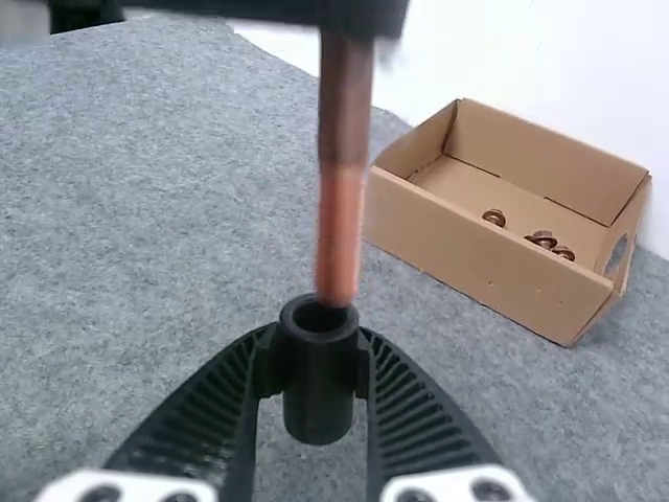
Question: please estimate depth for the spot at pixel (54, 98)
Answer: 48.0 centimetres

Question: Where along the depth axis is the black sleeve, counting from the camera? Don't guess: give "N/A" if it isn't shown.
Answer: 12.3 centimetres

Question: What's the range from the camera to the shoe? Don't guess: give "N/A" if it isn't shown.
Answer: N/A

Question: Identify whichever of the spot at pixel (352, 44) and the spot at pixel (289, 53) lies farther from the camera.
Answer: the spot at pixel (289, 53)

